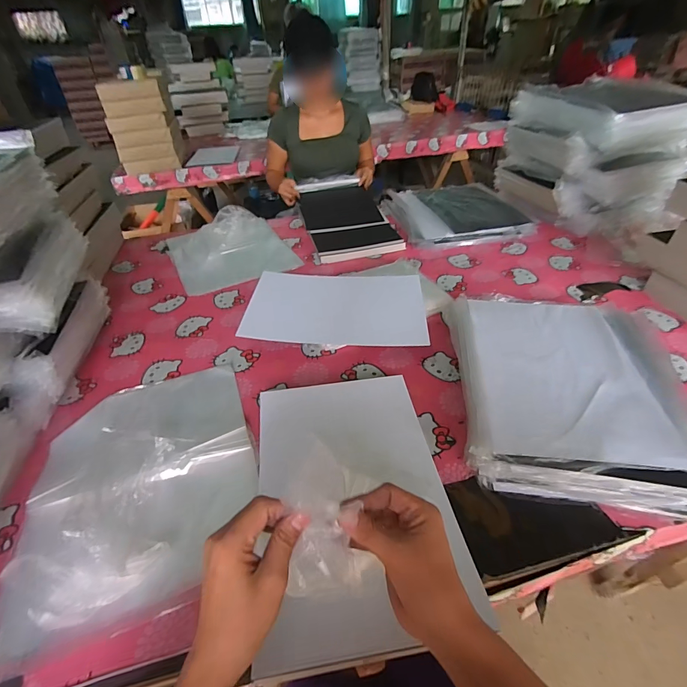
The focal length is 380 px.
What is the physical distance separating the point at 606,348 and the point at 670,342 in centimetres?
20.7

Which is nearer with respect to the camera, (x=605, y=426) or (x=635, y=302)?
(x=605, y=426)

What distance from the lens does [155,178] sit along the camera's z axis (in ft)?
6.951

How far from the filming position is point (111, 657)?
1.344 feet

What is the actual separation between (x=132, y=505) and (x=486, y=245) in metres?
1.069

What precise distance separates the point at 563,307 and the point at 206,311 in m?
0.804

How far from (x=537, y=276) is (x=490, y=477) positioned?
0.646 metres

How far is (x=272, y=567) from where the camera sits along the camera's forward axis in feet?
0.955

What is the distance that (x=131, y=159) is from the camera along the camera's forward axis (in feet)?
6.658

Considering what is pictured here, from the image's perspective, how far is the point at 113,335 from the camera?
863 mm

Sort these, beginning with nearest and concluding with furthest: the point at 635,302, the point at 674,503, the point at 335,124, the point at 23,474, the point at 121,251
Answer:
the point at 674,503 → the point at 23,474 → the point at 635,302 → the point at 121,251 → the point at 335,124

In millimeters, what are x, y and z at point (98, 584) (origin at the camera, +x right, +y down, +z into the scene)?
(-288, 282, 440)

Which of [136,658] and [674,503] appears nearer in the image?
[136,658]

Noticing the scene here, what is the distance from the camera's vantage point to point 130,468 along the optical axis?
569 millimetres

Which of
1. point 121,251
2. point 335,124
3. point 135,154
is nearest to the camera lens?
point 121,251

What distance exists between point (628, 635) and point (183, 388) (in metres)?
1.435

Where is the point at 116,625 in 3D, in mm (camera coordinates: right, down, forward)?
(-257, 319, 425)

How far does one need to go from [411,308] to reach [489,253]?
0.440 m

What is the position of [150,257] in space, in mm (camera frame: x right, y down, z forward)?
(-617, -275, 1198)

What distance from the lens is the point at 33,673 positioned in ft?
1.319

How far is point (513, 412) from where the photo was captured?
562 mm

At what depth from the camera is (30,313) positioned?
0.592 m

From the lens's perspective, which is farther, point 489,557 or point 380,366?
point 380,366
